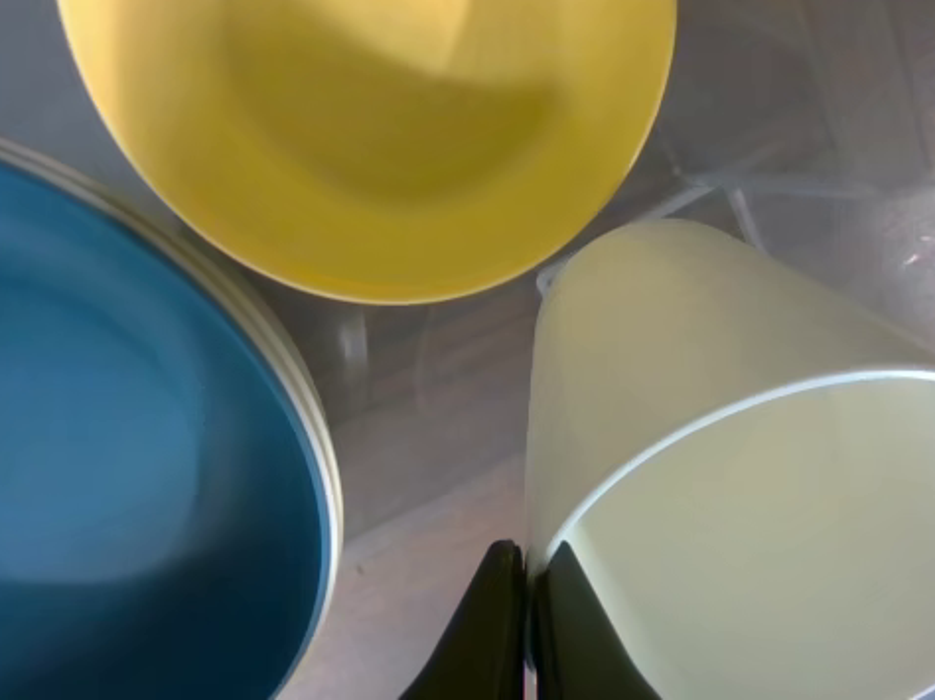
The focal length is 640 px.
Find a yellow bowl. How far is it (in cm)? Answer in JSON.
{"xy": [387, 135], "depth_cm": 17.8}
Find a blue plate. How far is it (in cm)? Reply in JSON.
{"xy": [121, 533], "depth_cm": 21.0}
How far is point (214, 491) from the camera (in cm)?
20.7
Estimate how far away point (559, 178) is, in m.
0.17
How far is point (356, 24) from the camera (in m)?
0.17
